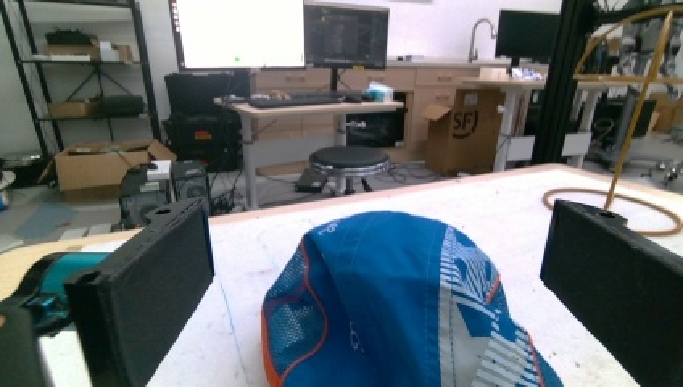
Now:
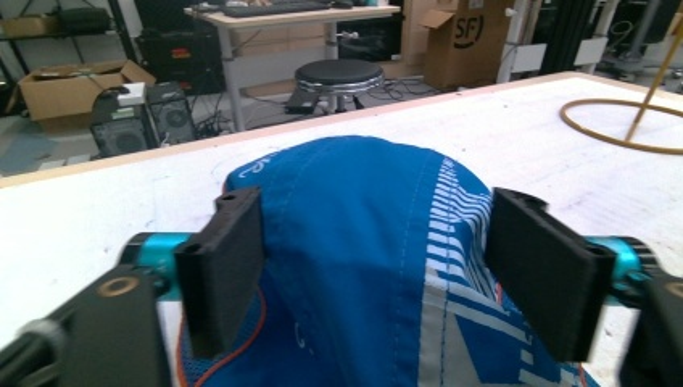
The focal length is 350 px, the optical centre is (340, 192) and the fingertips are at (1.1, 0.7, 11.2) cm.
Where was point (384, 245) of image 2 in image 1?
[417, 268]
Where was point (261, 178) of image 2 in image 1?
[335, 235]
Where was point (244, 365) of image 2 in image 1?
[315, 363]
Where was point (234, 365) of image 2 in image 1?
[309, 362]
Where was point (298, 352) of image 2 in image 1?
[352, 353]
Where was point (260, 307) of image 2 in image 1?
[323, 326]
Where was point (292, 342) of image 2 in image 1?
[348, 346]
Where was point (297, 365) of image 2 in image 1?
[351, 361]
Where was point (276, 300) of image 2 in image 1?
[337, 316]
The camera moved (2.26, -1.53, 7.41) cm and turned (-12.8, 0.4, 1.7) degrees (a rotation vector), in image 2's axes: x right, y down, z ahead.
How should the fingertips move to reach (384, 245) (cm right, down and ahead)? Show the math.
In image 1: (417, 268)
Lens distortion: small
Without the rotation = (417, 268) rotated by (12.8, -0.4, -1.7) degrees = (414, 186)
Parallax in y = 186 − 245 = -59 px
Pixels from centre = 186 − 192 = -6 px
Depth = (focal length × move down − pixels from centre × move ahead) ÷ parallax = (350 × (-1.53) − (-6) × 7.41) ÷ (-59) = (-535.5 − (-44.46)) ÷ (-59) = -491.04 ÷ (-59) = 8.3 cm
Right of the camera = (x − centre x) × depth ÷ focal length = (384 − 340) × 8.3 ÷ 350 = 1.0 cm
Down from the camera = (y − centre y) × depth ÷ focal length = (245 − 192) × 8.3 ÷ 350 = 1.3 cm
From the fingertips = (right, down, depth) − fingertips = (1.0, 1.3, 8.3) − (1.1, 0.7, 11.2) = (-0.1, 0.6, -2.9) cm
If I closed now, would that point be between the fingertips? maybe
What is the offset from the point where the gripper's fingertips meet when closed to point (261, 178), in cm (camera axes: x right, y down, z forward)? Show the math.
In image 1: (335, 235)
Lens distortion: small
Without the rotation = (335, 235) rotated by (12.8, -0.4, -1.7) degrees = (333, 157)
Parallax in x = 333 − 261 = 72 px
Pixels from centre = 333 − 340 = -7 px
Depth = (focal length × move right − pixels from centre × move ahead) ÷ parallax = (350 × 2.26 − (-7) × 7.41) ÷ 72 = (791 − (-51.87)) ÷ 72 = 842.87 ÷ 72 = 11.7 cm
Right of the camera = (x − centre x) × depth ÷ focal length = (261 − 340) × 11.7 ÷ 350 = -2.6 cm
Down from the camera = (y − centre y) × depth ÷ focal length = (178 − 192) × 11.7 ÷ 350 = -0.5 cm
From the fingertips = (right, down, depth) − fingertips = (-2.6, -0.5, 11.7) − (1.1, 0.7, 11.2) = (-3.7, -1.2, 0.5) cm
If I closed now, would that point be between the fingertips? maybe
